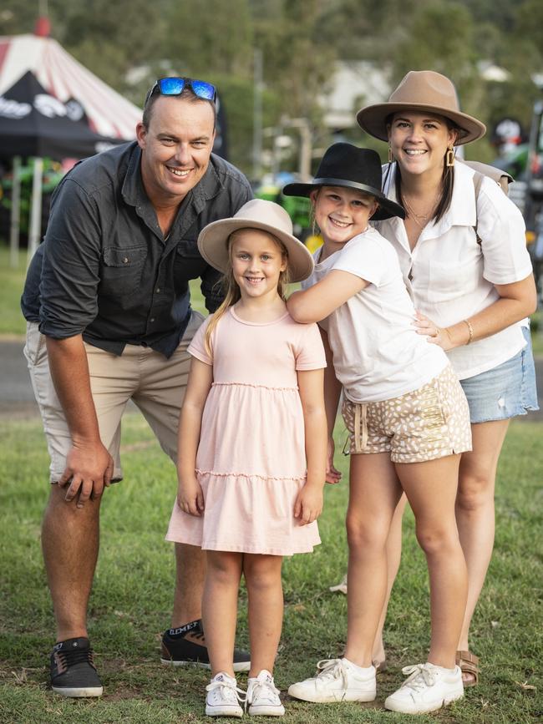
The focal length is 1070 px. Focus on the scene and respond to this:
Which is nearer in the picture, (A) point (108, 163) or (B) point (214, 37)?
(A) point (108, 163)

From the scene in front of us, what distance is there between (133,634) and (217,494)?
3.80 feet

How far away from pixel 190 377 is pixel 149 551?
1937mm

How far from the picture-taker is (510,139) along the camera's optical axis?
23.9 m

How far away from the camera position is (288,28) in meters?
62.8

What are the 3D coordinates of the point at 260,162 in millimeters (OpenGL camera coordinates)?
(-626, 11090, -59562)

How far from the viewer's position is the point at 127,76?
66.2 meters

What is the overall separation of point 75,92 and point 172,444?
13.3 meters

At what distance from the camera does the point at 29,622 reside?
178 inches

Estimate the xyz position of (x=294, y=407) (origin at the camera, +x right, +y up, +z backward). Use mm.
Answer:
(76, -149, -3549)

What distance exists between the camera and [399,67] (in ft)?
163

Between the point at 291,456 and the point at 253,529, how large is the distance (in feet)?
0.88

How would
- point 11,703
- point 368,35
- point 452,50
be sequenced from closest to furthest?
point 11,703
point 452,50
point 368,35

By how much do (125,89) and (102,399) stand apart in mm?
51477

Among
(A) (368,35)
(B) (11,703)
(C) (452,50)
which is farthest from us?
(A) (368,35)

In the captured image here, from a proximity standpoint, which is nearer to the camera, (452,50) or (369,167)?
(369,167)

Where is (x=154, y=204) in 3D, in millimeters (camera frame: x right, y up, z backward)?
(-418, 563, -3820)

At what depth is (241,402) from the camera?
353 cm

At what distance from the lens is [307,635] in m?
4.41

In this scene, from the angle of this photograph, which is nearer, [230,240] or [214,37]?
[230,240]

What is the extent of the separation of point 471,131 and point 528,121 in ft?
147

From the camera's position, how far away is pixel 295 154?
63.9 meters

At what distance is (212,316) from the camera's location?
144 inches
